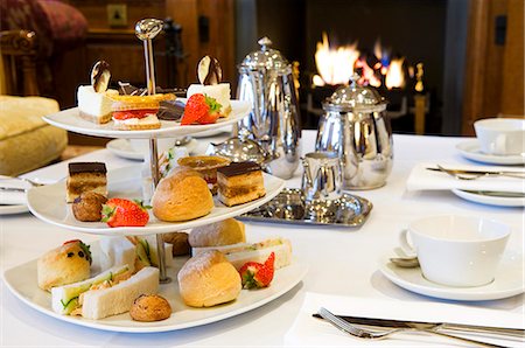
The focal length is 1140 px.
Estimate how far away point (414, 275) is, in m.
1.188
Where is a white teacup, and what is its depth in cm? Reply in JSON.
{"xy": [456, 248], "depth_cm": 113.5}
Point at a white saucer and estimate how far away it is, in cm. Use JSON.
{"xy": [133, 153], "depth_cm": 173.4}
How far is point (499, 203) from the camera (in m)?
1.441
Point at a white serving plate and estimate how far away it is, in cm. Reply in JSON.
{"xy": [132, 188], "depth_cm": 127.8}
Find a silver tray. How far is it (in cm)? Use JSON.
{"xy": [301, 215], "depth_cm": 141.8}
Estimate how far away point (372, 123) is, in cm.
155.9
